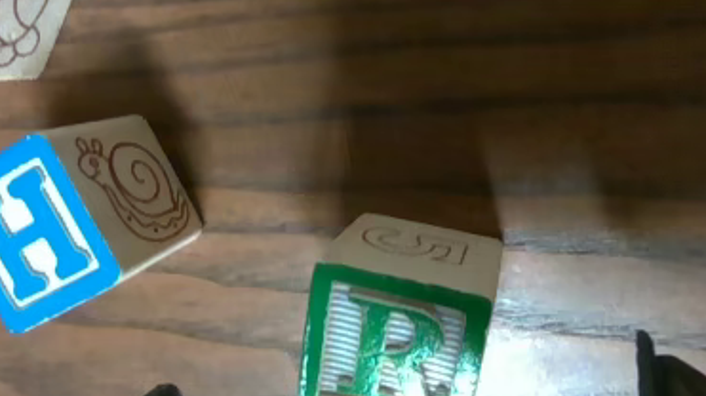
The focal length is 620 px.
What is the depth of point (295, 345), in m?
0.140
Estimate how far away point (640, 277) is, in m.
0.121
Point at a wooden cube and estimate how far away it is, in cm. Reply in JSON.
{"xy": [69, 212], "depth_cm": 10.9}
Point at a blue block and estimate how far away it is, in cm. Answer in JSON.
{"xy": [14, 214], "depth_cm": 11.1}
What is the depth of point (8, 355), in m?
0.158
